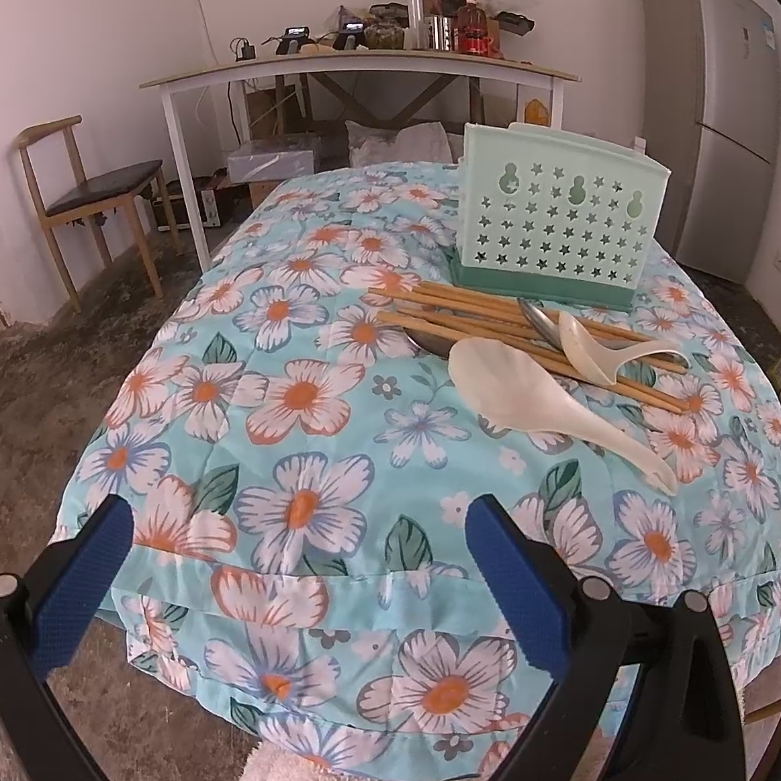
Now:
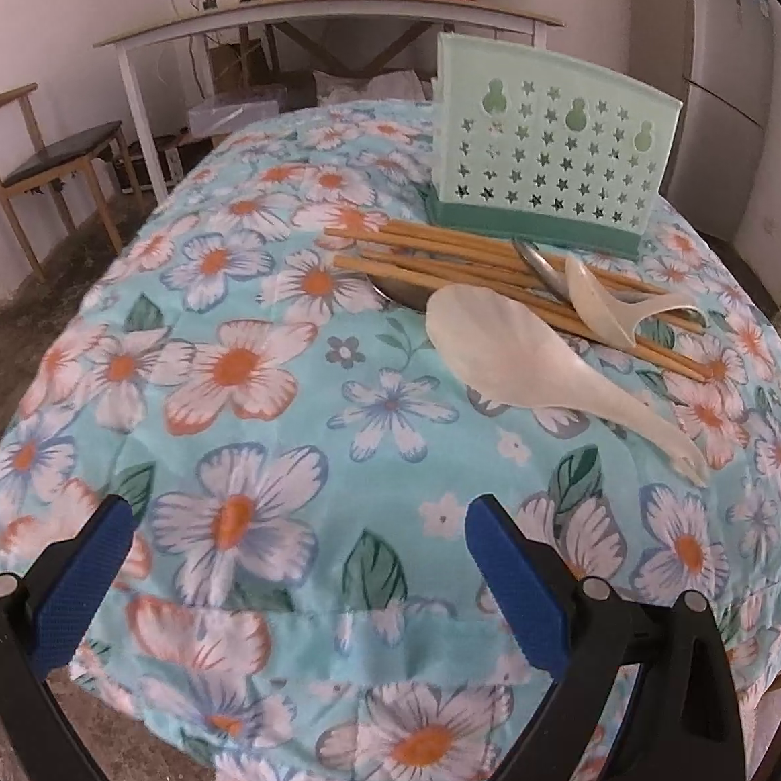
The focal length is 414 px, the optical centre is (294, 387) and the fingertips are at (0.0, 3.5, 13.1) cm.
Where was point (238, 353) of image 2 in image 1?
[302, 385]
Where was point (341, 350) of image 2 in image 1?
[383, 385]
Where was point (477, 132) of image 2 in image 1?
[494, 207]
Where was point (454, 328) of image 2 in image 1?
[470, 371]
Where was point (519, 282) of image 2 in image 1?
[524, 334]
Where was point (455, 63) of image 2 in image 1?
[477, 149]
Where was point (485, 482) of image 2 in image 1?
[488, 484]
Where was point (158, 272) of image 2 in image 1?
[230, 315]
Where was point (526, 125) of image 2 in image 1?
[534, 201]
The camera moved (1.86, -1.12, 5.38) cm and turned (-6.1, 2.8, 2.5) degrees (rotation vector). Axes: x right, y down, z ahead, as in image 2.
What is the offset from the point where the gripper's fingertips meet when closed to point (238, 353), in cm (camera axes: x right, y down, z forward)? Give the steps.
In image 1: (302, 385)
Lens distortion: small
Corrected for the turn = (302, 385) rotated by (6.1, -2.8, -2.5) degrees = (281, 341)
Parallax in x = 281 − 238 = 43 px
Pixels from centre = 281 − 294 = -13 px
Depth = (focal length × move right − pixels from centre × move ahead) / parallax = (414 × 1.86 − (-13) × 5.38) / 43 = (770.04 − (-69.94)) / 43 = 839.98 / 43 = 19.5 cm
Right of the camera = (x − centre x) × depth / focal length = (238 − 294) × 19.5 / 414 = -2.6 cm
Down from the camera = (y − centre y) × depth / focal length = (353 − 387) × 19.5 / 414 = -1.6 cm
From the fingertips = (right, down, depth) − fingertips = (-2.6, -1.6, 19.5) − (0.0, 3.5, 13.1) = (-2.6, -5.1, 6.4) cm
Between the fingers? no
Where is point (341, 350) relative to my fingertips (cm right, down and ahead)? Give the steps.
In image 1: (383, 385)
Lens distortion: too large to triangulate
Estimated depth ≈ 18.6 cm
Right of the camera = (x − centre x) × depth / focal length = (341 − 294) × 18.6 / 414 = 2.1 cm
Down from the camera = (y − centre y) × depth / focal length = (350 − 387) × 18.6 / 414 = -1.7 cm
From the fingertips = (right, down, depth) − fingertips = (2.1, -1.7, 18.6) − (0.0, 3.5, 13.1) = (2.1, -5.2, 5.5) cm
Between the fingers? no
